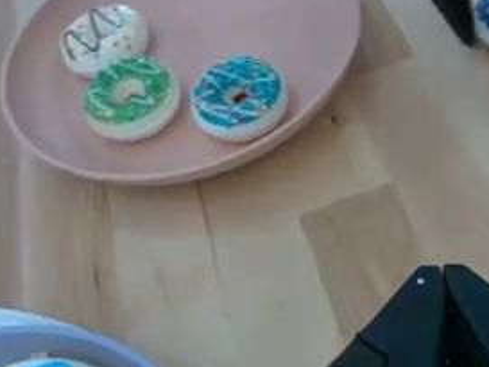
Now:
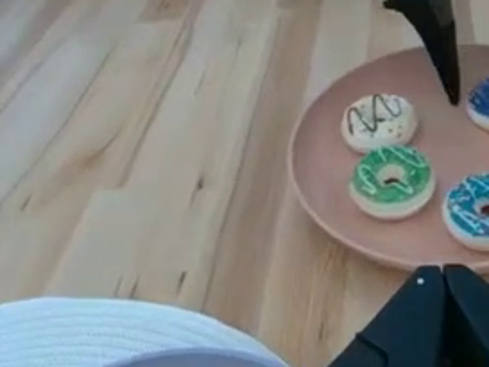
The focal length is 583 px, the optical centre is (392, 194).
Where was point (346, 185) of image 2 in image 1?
[82, 116]
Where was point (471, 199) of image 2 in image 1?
[218, 91]
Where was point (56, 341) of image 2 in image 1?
out of view
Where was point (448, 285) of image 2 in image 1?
on the gripper
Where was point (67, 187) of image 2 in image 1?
out of view
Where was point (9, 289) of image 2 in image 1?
out of view
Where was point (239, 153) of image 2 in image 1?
out of view
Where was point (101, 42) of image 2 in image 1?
out of view
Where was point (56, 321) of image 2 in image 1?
out of view
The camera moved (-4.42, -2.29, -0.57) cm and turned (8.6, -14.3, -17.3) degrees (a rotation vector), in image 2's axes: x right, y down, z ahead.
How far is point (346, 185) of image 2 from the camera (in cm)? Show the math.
In image 1: (82, 116)
Lens distortion: small
Without the rotation = (82, 116) rotated by (-8.6, 14.3, 17.3) degrees = (272, 147)
Shift in x = 272 - 346 = -74 px
Pixels from centre = 272 - 392 = -120 px
Depth = (focal length * move right - pixels from centre * move ahead) / shift = (583 * (-4.42) - (-120) * (-0.57)) / (-74) = (-2576.86 - 68.4) / (-74) = -2645.26 / (-74) = 35.7 cm
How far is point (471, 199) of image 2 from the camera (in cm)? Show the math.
In image 1: (218, 91)
Lens distortion: small
Without the rotation = (218, 91) rotated by (-8.6, 14.3, 17.3) degrees = (392, 158)
Shift in x = 392 - 471 = -79 px
Pixels from centre = 392 - 392 = 0 px
Depth = (focal length * move right - pixels from centre * move ahead) / shift = (583 * (-4.42) - 0 * (-0.57)) / (-79) = (-2576.86 - 0) / (-79) = -2576.86 / (-79) = 32.6 cm
